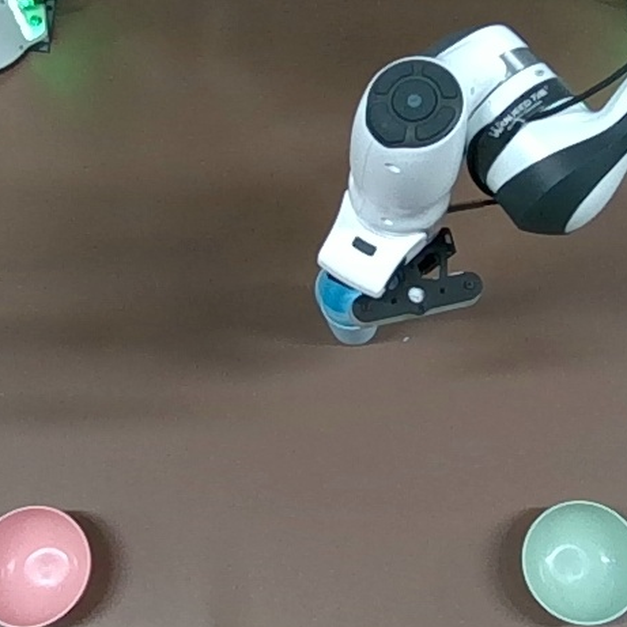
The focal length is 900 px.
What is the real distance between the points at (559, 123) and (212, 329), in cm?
59.9
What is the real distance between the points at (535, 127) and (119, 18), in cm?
85.8
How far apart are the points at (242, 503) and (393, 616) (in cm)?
21.8
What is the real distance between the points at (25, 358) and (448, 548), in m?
0.575
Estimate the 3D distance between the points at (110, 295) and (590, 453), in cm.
63.3
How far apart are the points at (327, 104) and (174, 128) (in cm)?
21.4
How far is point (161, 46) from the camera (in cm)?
128.5
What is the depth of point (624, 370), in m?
1.103
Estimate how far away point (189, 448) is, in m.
1.086
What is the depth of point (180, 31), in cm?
129.1
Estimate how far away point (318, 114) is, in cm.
123.2
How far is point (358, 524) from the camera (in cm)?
104.8
